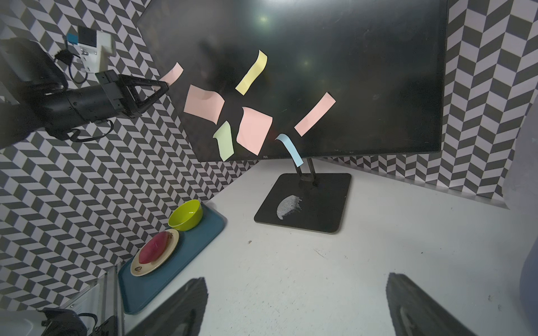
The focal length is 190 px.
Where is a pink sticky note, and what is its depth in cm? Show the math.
Position in the image: (172, 73)
Endpoints: (165, 82), (181, 67)
Size in pixels = sqrt((181 - 165)^2 + (82 - 67)^2) = 22 px
Physical size: about 4.8 cm
Depth = focal length * physical size / size in pixels = 190 * 4.8 / 22 = 41.5 cm
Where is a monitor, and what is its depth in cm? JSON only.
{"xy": [349, 73], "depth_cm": 25.0}
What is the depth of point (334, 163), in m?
0.646
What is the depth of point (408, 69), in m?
0.217
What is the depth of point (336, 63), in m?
0.254
